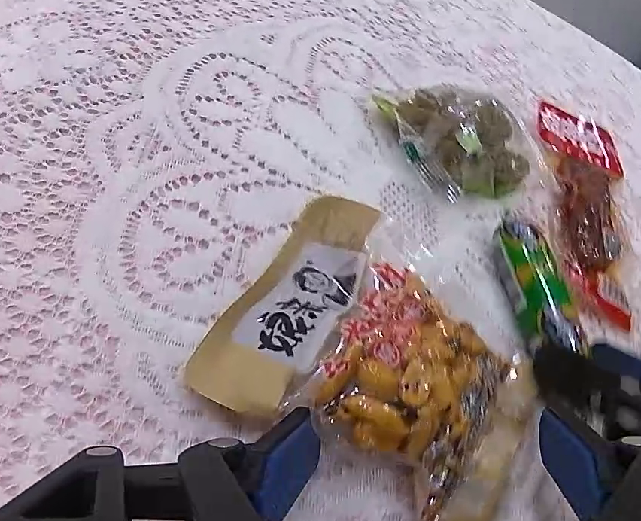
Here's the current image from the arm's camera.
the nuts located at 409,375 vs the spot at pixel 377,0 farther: spot at pixel 377,0
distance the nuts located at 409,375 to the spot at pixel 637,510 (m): 0.097
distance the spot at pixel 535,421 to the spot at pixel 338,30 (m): 0.217
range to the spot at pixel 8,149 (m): 0.178
